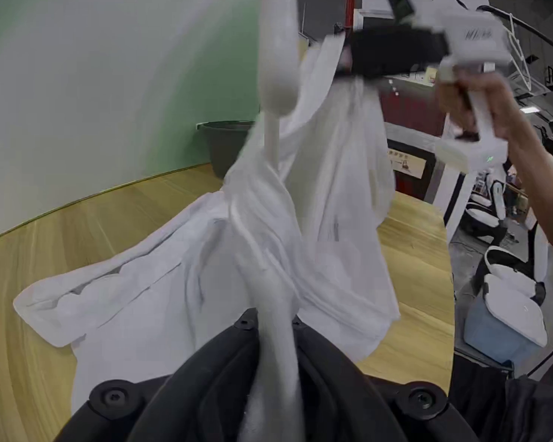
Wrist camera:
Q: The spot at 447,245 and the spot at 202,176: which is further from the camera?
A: the spot at 202,176
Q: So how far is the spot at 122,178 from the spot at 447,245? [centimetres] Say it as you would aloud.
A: eighty-five centimetres
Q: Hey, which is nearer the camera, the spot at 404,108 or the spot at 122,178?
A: the spot at 122,178
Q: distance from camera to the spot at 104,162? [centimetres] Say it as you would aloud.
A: forty-three centimetres
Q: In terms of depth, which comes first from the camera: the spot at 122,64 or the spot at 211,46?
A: the spot at 122,64
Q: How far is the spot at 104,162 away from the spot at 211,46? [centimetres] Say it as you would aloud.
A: fifty centimetres
